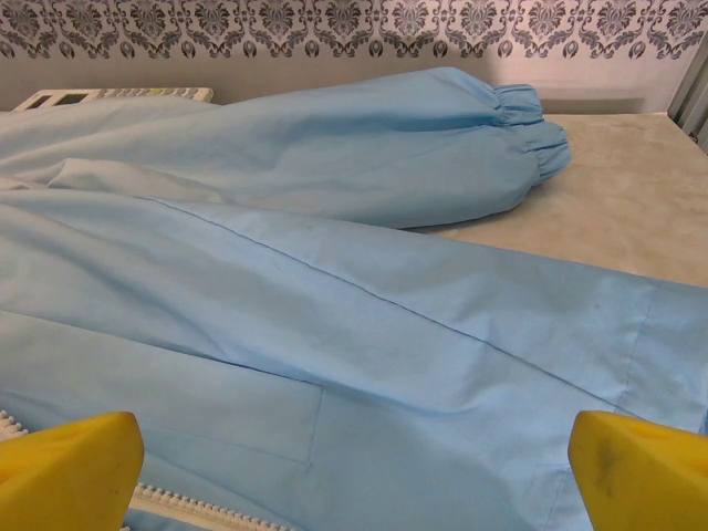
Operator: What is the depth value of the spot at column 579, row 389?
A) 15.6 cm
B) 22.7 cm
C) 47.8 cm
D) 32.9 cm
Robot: A) 15.6 cm
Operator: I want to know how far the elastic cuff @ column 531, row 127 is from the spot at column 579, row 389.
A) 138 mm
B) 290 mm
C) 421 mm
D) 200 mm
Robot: D) 200 mm
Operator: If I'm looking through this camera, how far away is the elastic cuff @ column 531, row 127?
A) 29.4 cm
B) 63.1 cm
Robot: A) 29.4 cm
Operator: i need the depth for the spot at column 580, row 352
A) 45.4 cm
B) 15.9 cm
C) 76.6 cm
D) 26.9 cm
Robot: B) 15.9 cm
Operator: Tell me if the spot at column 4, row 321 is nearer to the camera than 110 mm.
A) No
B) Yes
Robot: A) No
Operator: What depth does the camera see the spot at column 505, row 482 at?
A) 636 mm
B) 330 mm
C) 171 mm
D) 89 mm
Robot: C) 171 mm
